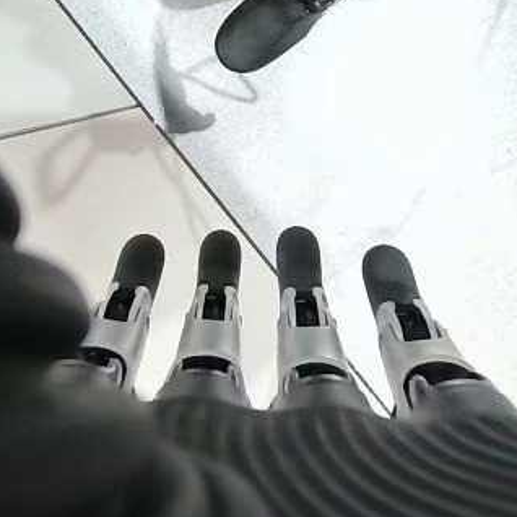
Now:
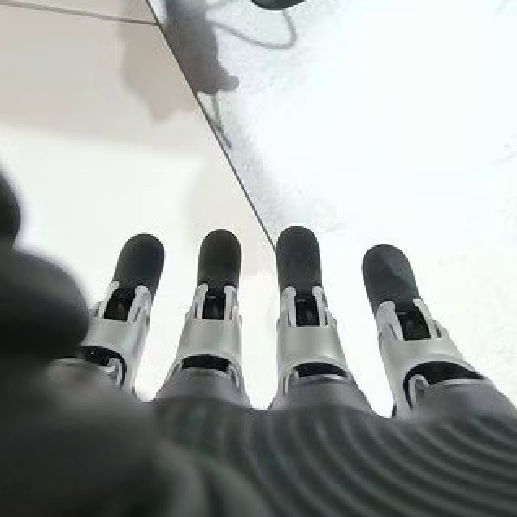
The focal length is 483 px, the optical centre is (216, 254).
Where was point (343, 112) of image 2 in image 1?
[336, 149]
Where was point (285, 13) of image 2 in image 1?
[260, 71]
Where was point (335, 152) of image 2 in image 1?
[336, 188]
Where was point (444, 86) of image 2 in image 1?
[432, 105]
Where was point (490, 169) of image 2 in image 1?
[496, 176]
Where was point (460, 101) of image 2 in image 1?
[451, 116]
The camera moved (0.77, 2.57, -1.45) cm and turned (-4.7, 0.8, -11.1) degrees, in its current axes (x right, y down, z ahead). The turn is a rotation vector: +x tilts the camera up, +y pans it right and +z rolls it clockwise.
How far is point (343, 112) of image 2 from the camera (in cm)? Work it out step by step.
In image 1: (336, 149)
Lens distortion: small
Corrected for the turn = (336, 149) rotated by (4.7, -0.8, 11.1) degrees = (353, 132)
Shift in y = 132 - 112 = 20 px
Pixels from centre = 132 - 254 = -122 px
Depth = (focal length × move down - pixels from centre × move ahead) / shift = (483 × 2.57 - (-122) × (-1.45)) / 20 = (1241.31 - 176.9) / 20 = 1064.41 / 20 = 53.2 cm
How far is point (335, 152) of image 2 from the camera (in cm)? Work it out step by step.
In image 1: (336, 188)
Lens distortion: small
Corrected for the turn = (336, 188) rotated by (4.7, -0.8, 11.1) degrees = (345, 172)
Shift in y = 172 - 152 = 20 px
Pixels from centre = 172 - 254 = -82 px
Depth = (focal length × move down - pixels from centre × move ahead) / shift = (483 × 2.57 - (-82) × (-1.45)) / 20 = (1241.31 - 118.9) / 20 = 1122.41 / 20 = 56.1 cm
